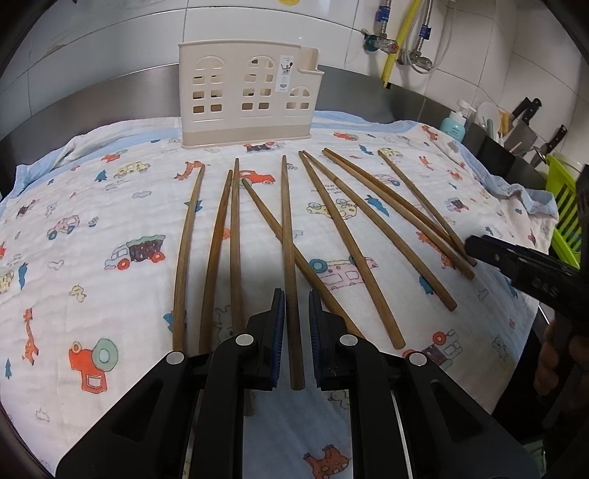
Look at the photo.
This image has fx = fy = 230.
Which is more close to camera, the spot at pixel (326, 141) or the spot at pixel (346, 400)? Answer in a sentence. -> Of the two, the spot at pixel (326, 141) and the spot at pixel (346, 400), the one nearest the camera is the spot at pixel (346, 400).
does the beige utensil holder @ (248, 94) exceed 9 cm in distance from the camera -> yes
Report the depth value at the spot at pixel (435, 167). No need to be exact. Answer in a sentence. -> The spot at pixel (435, 167) appears at a camera distance of 35 cm.
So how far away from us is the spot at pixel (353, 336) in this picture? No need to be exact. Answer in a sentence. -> The spot at pixel (353, 336) has a depth from the camera of 7 cm.
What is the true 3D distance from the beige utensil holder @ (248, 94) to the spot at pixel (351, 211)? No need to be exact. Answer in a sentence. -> The segment joining the beige utensil holder @ (248, 94) and the spot at pixel (351, 211) has a length of 19 cm.
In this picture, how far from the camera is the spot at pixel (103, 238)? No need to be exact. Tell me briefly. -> The depth of the spot at pixel (103, 238) is 14 cm.
